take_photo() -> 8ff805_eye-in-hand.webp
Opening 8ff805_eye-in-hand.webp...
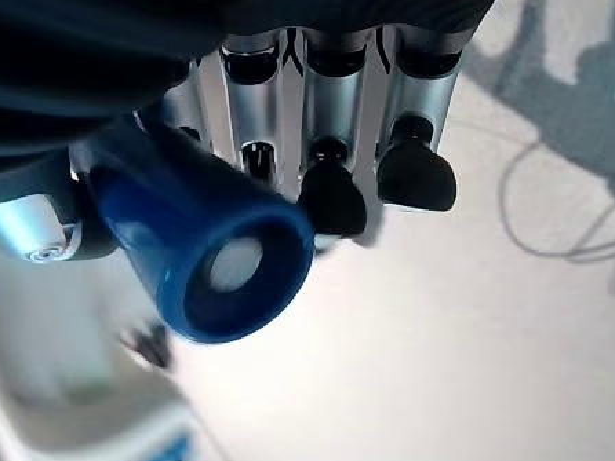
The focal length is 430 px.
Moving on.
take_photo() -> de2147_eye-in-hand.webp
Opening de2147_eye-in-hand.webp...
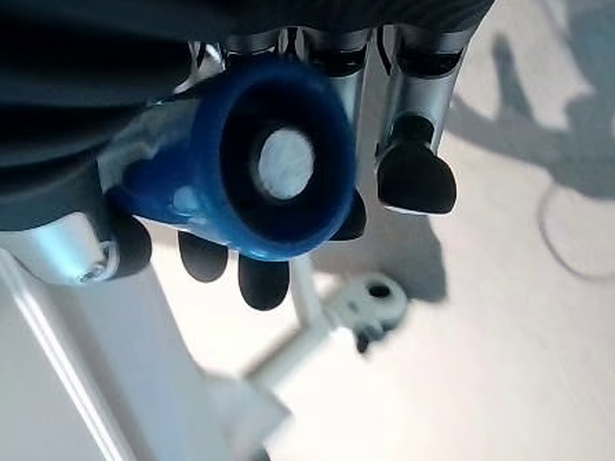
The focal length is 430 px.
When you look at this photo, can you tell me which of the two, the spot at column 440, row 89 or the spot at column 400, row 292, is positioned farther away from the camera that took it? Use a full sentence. Between the spot at column 440, row 89 and the spot at column 400, row 292, the greater distance from the camera belongs to the spot at column 400, row 292.
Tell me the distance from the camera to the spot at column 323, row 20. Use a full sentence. Along the camera's viewing axis, the spot at column 323, row 20 is 9.2 centimeters out.
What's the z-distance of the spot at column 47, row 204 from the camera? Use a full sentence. The distance from the camera to the spot at column 47, row 204 comes out to 6.9 centimeters.
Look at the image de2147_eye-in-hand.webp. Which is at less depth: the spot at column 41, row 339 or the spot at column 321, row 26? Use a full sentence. Measured from the camera, the closer of the spot at column 41, row 339 and the spot at column 321, row 26 is the spot at column 321, row 26.
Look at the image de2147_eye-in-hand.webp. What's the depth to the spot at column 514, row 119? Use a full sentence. Measured from the camera, the spot at column 514, row 119 is 51.3 centimeters away.
